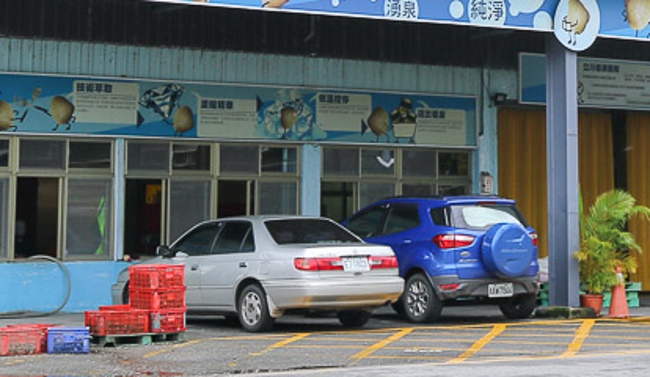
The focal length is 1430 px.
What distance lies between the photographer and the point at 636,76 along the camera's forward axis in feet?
83.5

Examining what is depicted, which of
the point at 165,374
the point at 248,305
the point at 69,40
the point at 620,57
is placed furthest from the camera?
the point at 620,57

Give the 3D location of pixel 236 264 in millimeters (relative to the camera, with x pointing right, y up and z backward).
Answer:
(-1076, -928, -17957)

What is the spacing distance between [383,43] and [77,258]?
6022 millimetres

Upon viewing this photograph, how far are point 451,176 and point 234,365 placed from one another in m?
10.5

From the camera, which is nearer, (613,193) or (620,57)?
(613,193)

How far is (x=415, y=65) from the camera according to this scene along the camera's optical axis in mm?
23705

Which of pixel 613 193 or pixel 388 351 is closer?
pixel 388 351

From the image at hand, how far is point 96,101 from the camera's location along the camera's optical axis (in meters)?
21.3

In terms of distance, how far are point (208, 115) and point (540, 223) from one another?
6.59 m

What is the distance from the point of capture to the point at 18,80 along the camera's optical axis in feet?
68.3

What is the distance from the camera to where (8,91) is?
20.7 m

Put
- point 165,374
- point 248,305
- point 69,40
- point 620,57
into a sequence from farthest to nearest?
point 620,57
point 69,40
point 248,305
point 165,374

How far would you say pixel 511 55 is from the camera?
24499 millimetres

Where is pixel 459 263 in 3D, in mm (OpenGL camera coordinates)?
(1746, -972, -18699)

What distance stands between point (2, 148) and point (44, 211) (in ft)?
3.60

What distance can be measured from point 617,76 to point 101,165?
9.35 m

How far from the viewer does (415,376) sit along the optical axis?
522 inches

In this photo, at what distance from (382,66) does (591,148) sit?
4.48 metres

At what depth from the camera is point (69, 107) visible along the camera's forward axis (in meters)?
21.2

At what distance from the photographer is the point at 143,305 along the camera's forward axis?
16.9 meters

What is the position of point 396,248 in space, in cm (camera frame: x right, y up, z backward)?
(96, -81, -1926)

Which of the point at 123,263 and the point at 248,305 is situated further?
the point at 123,263
